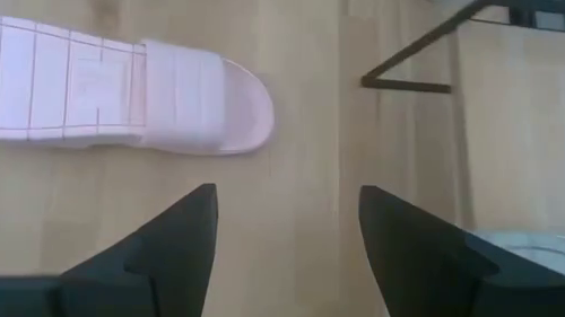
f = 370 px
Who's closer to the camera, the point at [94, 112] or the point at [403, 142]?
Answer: The point at [94, 112]
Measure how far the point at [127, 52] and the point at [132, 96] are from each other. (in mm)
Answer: 38mm
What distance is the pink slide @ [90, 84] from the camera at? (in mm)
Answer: 281mm
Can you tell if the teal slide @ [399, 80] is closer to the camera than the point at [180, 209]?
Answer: I can't tell, because I don't see any teal slide.
